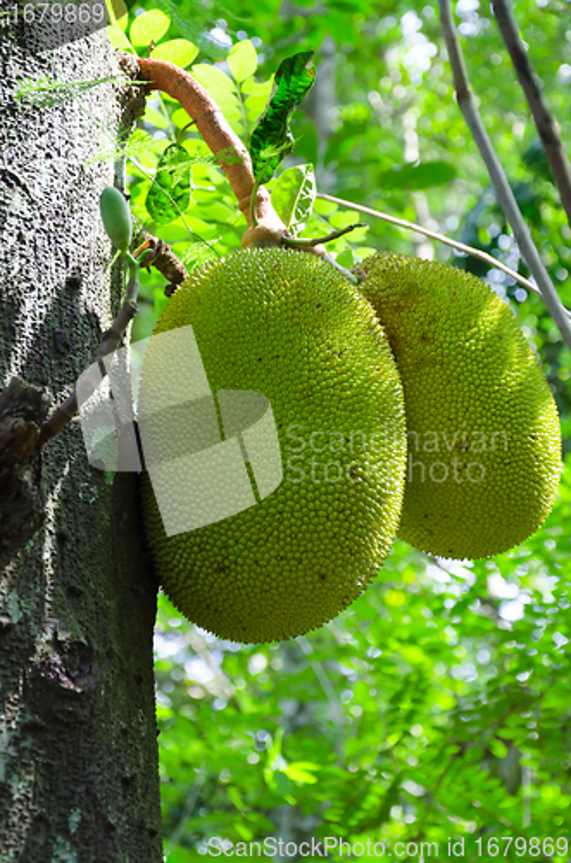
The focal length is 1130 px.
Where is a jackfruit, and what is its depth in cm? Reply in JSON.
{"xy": [316, 435], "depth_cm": 96.7}
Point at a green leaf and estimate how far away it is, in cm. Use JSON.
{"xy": [280, 114], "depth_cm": 106.9}
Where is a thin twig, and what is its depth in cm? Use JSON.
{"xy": [320, 239], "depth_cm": 110.1}
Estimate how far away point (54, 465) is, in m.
0.882
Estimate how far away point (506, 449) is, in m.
1.126
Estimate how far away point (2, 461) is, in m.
0.787
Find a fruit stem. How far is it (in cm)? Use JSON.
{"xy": [219, 149], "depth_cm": 115.2}
